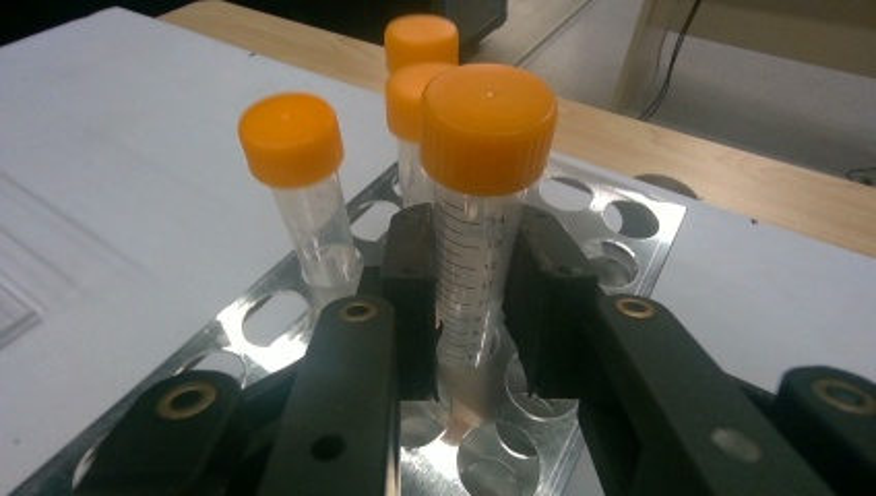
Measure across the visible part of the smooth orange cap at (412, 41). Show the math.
Real span: about 2.0 cm
Edges: (384, 44), (456, 37)
Span in pixels = sqrt((456 - 384)^2 + (44 - 37)^2) = 72 px
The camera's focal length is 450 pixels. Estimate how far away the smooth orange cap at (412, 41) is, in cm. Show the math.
Depth = focal length * real span / span in pixels = 450 * 2.0 / 72 = 12.5 cm
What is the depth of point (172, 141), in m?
0.307
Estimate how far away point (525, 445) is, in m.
0.102
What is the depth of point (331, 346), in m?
0.065
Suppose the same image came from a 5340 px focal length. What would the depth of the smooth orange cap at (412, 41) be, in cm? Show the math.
Depth = focal length * real span / span in pixels = 5340 * 2.0 / 72 = 148.3 cm
